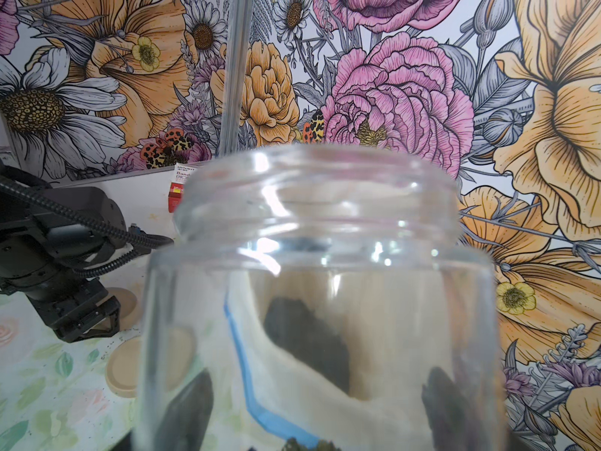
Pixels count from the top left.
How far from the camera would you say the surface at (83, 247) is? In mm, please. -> approx. 297 mm
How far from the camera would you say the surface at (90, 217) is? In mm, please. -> approx. 273 mm
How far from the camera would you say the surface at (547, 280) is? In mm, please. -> approx. 381 mm
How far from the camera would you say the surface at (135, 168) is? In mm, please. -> approx. 747 mm
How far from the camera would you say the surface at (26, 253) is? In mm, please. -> approx. 274 mm
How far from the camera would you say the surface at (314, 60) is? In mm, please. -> approx. 581 mm
